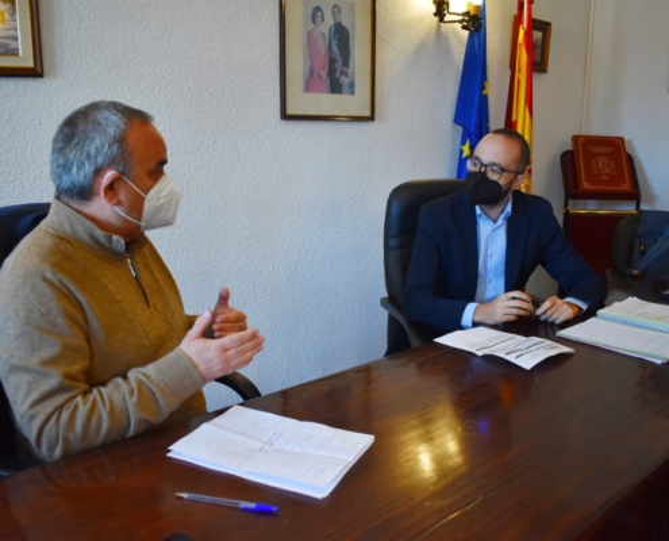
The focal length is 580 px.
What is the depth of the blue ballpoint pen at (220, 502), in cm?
81.8
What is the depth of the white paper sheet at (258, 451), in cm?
95.9
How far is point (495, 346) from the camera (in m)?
1.47
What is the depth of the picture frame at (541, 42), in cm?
346.5
